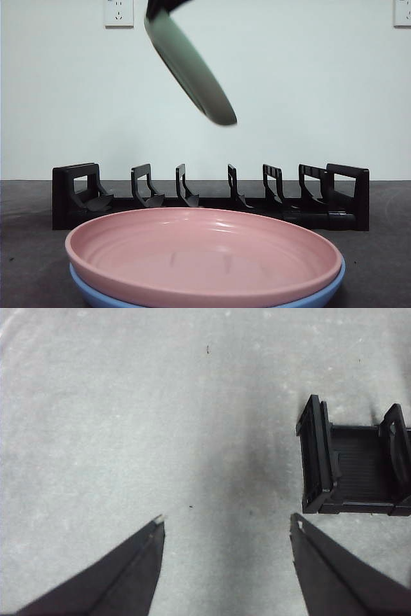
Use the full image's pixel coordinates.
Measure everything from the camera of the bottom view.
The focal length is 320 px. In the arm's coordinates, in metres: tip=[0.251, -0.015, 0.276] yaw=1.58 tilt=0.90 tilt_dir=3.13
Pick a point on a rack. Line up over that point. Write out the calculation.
Rack: pixel (349, 465)
Going straight down, the gripper lands at: (225, 599)
Gap right in the picture ~ 0.158 m
Gap up in the picture ~ 0.153 m
Picture right, in the arm's axes = (cos(yaw), sin(yaw)) = (cos(1.58), sin(1.58)) = (-0.009, 1.000)
Picture up, in the arm's axes = (-sin(yaw), cos(yaw)) = (-1.000, -0.009)
Move = gap right * picture right + gap up * picture up = 0.158 * (-0.009, 1.000) + 0.153 * (-1.000, -0.009) = (-0.154, 0.157) m
New position = tip + move = (0.251, -0.015) + (-0.154, 0.157) = (0.097, 0.142) m
Distance to move = sqrt((-0.154)**2 + 0.157**2) = 0.220 m
Lined up to begin with (within 0.02 m)? 0.220 >= 0.02, so no
